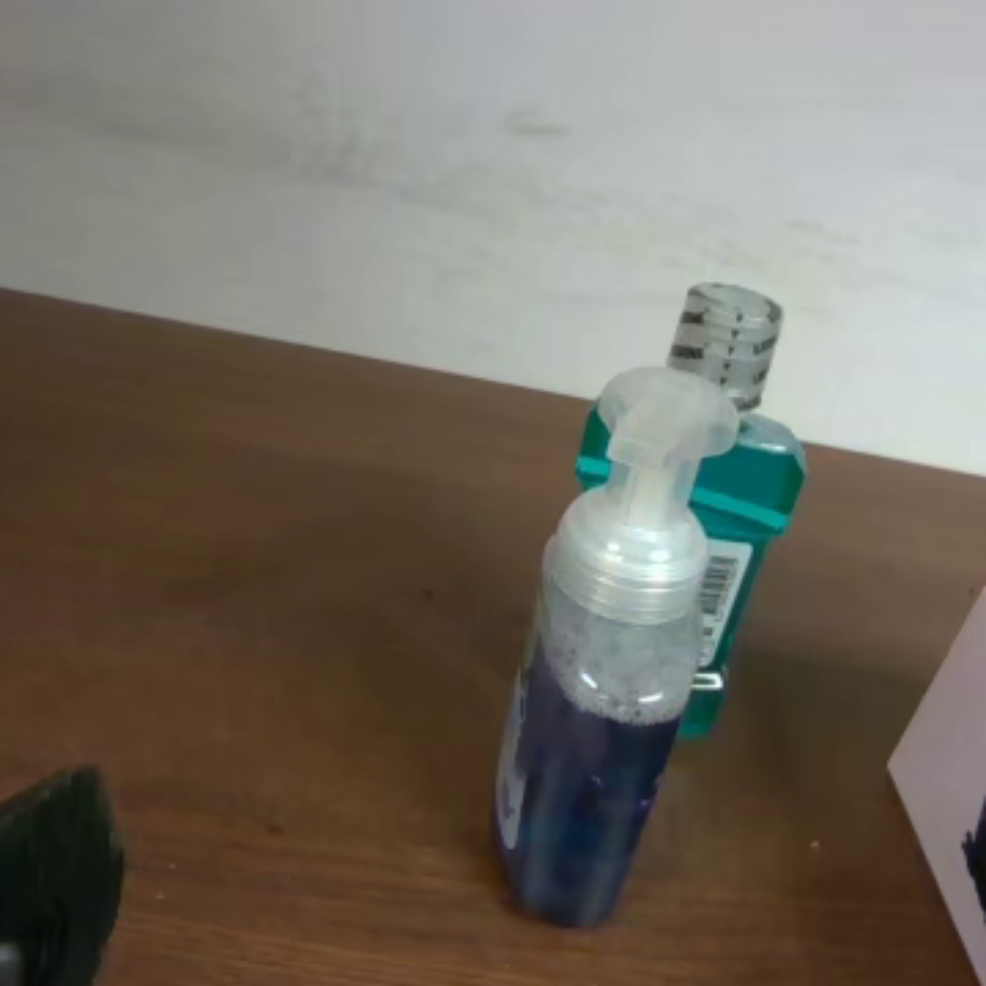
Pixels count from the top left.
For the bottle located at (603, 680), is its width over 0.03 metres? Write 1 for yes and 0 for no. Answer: 1
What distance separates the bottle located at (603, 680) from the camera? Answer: about 9.1 inches
